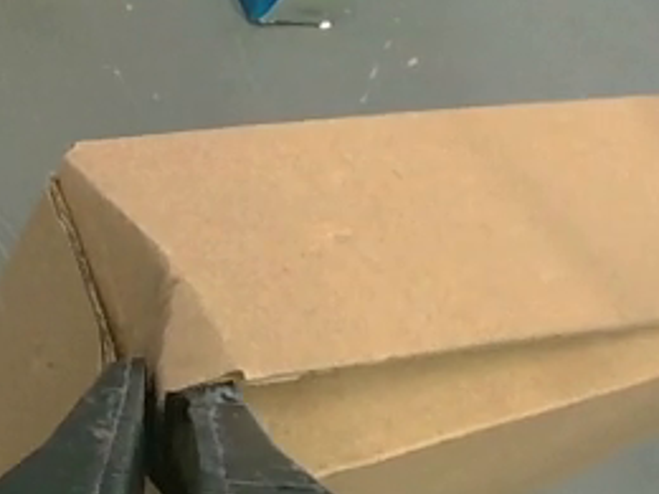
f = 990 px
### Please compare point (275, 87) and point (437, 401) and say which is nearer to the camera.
point (437, 401)

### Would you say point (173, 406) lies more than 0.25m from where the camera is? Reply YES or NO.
NO

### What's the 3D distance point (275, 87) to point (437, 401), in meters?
0.313m

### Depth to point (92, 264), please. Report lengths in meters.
0.154m

